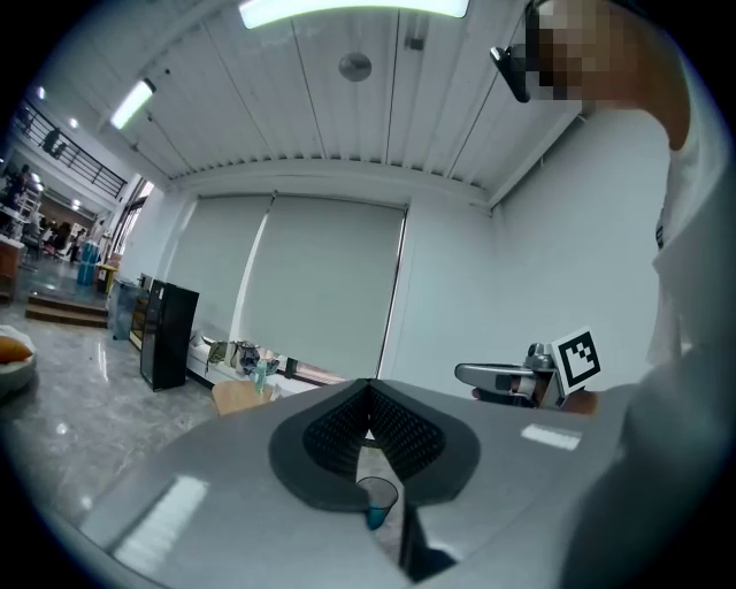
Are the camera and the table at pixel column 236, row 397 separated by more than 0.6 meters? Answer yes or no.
yes

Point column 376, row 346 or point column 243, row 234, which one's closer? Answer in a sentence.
Point column 376, row 346 is in front.

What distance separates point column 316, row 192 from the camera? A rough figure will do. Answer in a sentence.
Its depth is about 2.0 meters.

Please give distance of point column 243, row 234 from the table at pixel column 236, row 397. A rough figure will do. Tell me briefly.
Approximately 2.0 meters.

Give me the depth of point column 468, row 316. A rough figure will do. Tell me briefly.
Depth: 1.5 meters.

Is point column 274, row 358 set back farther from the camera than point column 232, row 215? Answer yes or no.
no

